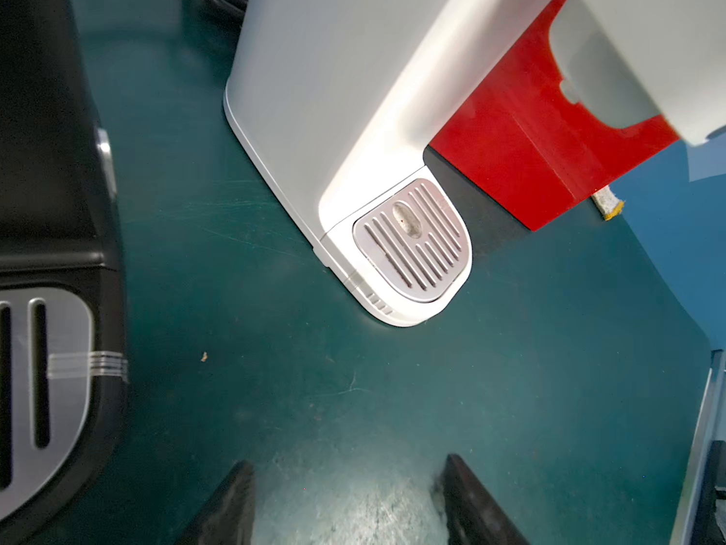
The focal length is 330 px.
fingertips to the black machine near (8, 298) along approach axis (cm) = 3.1
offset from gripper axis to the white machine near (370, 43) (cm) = right: 0.9, up: 10.1
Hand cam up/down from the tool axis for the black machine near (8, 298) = up
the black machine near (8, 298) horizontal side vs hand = left
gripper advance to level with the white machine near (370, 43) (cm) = 8.5
